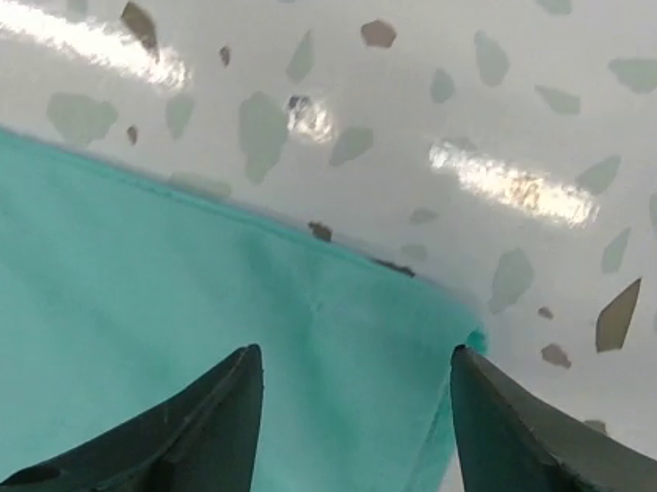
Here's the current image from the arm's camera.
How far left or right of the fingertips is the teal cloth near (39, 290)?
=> 10.6 cm to the left, roughly.
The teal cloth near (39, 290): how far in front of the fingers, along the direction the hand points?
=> Estimated 4.9 cm.
